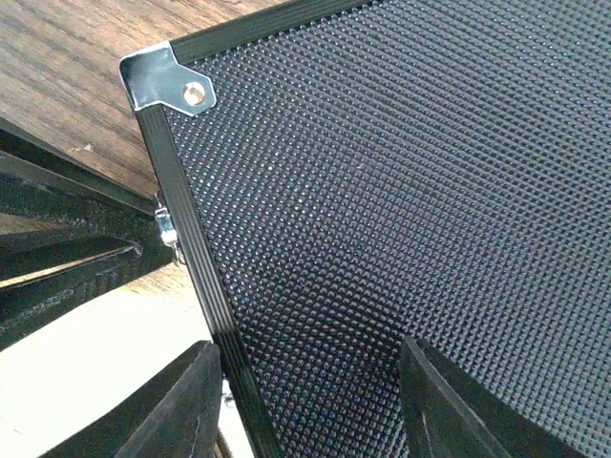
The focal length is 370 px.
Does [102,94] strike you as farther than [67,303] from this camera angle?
Yes

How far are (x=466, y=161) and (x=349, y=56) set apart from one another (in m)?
0.04

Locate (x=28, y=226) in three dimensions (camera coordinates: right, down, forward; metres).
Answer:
(-0.116, -0.001, 0.155)

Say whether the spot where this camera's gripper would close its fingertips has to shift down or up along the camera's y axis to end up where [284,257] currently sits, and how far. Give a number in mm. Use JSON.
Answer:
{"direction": "up", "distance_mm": 27}

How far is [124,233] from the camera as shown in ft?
0.40

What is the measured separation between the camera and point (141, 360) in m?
0.15

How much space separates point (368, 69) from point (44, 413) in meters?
0.18

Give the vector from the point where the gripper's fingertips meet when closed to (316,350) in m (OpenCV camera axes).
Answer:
(0.002, -0.002, 0.002)

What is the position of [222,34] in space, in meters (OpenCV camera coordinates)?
(-0.022, -0.052, 0.099)

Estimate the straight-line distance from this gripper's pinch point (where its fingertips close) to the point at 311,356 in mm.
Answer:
3

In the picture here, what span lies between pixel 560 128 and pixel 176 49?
0.11 m

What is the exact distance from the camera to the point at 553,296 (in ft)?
0.34

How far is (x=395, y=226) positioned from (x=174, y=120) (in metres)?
0.07

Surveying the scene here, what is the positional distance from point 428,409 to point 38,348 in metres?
0.16

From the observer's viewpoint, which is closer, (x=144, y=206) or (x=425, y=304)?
(x=425, y=304)

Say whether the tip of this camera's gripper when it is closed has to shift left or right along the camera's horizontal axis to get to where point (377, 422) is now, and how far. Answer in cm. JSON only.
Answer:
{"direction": "right", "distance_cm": 1.8}

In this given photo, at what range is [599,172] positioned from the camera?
0.10m

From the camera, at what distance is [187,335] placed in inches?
6.12

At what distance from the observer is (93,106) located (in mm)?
159

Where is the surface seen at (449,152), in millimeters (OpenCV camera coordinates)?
(40, -21, 103)

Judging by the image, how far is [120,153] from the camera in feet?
0.52

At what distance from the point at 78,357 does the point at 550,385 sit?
0.17 meters

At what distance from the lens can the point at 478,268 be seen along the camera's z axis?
10.2cm

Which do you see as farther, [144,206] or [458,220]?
[144,206]

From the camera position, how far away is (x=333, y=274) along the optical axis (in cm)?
10.0
